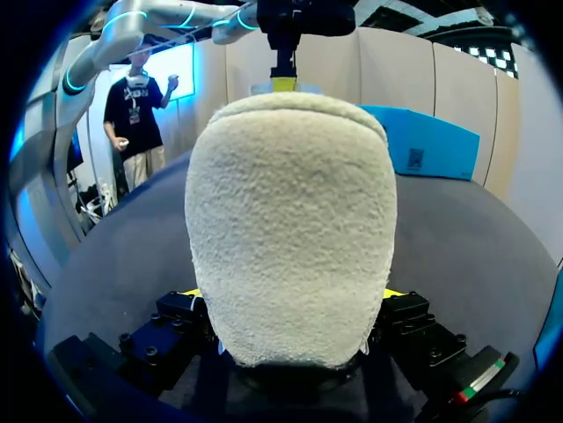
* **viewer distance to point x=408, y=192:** 272 mm
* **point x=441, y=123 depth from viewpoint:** 269 mm
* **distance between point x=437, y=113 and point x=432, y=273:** 2044 mm
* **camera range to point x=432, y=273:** 133 mm
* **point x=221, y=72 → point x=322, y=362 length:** 2144 mm
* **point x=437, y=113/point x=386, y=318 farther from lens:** point x=437, y=113
